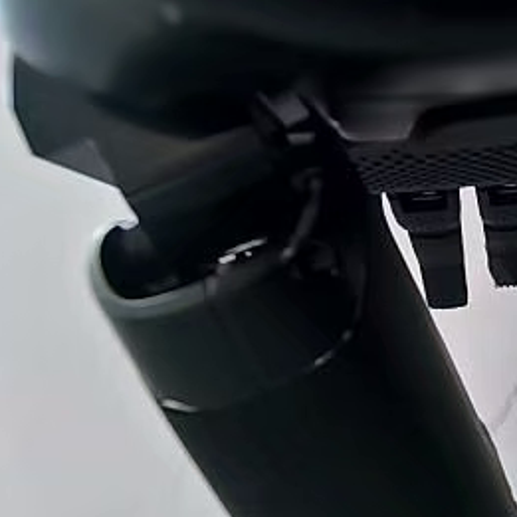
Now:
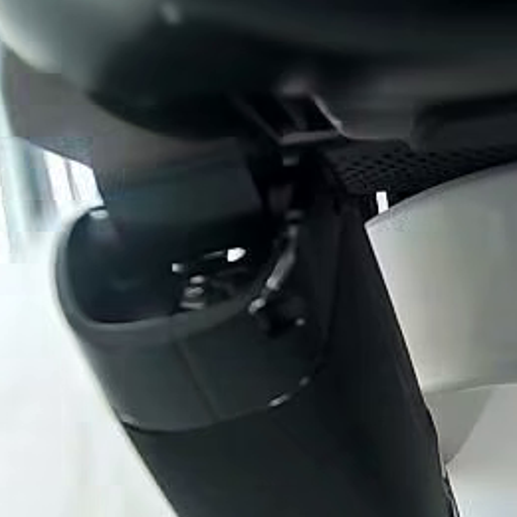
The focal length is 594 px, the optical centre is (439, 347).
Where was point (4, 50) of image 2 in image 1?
on the gripper
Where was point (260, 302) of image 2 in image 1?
moved
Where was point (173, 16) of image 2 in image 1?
on the gripper
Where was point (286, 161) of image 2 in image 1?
on the gripper
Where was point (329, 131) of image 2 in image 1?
on the gripper
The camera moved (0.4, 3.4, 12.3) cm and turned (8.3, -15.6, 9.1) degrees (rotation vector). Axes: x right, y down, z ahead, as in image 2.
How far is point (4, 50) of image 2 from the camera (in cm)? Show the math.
In image 1: it moves with the camera, so can't triangulate
Estimated depth ≈ 4.8 cm
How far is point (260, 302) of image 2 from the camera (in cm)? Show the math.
In image 1: it moved, so can't triangulate
Estimated depth ≈ 5.4 cm
